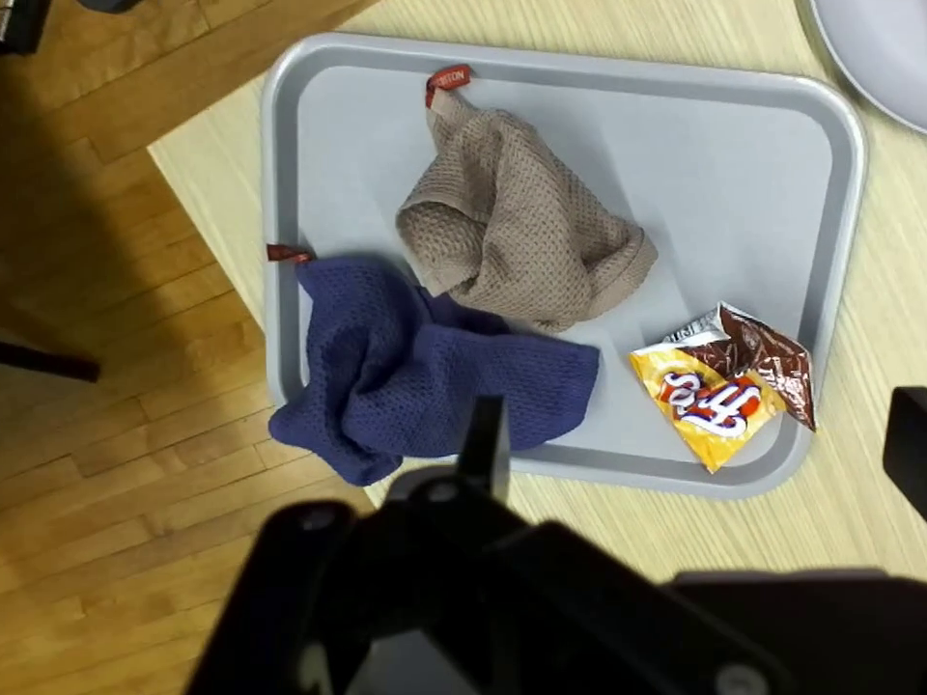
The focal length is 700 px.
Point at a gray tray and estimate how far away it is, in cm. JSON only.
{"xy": [716, 152], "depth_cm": 48.3}
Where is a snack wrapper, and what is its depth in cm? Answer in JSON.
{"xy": [724, 375], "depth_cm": 48.9}
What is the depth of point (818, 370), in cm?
50.3
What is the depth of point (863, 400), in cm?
52.4
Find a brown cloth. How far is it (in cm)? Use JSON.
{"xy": [518, 244], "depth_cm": 43.5}
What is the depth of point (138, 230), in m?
1.318
